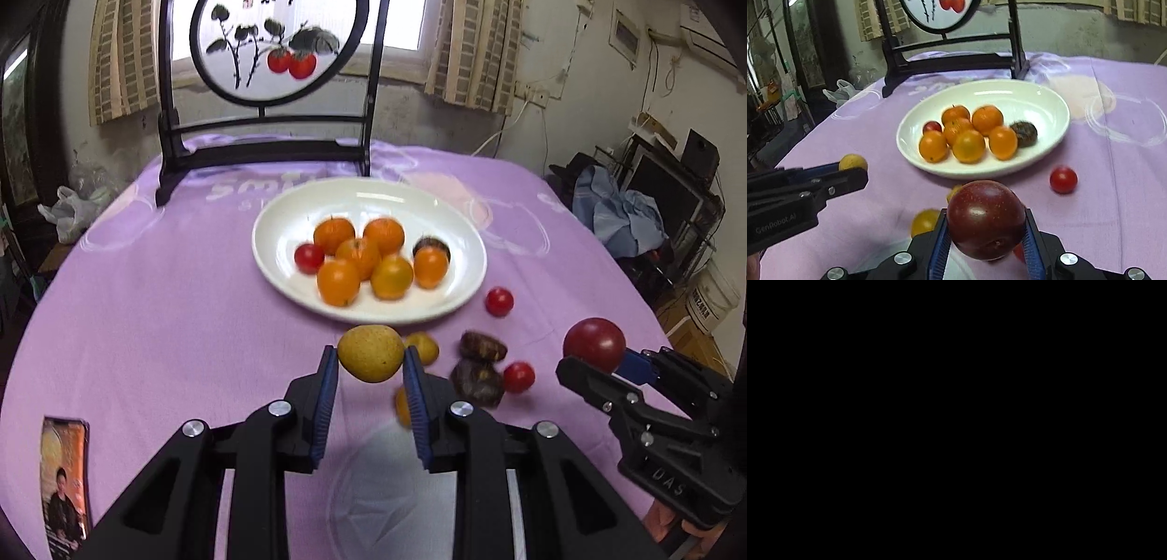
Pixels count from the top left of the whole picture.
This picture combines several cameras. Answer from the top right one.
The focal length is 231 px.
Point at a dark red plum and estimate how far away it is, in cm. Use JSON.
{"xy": [986, 219], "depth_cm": 9.5}
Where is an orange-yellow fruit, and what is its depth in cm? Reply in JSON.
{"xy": [924, 221], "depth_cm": 20.2}
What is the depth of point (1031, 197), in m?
0.25
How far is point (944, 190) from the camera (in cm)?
27.0
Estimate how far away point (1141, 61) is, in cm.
84.1
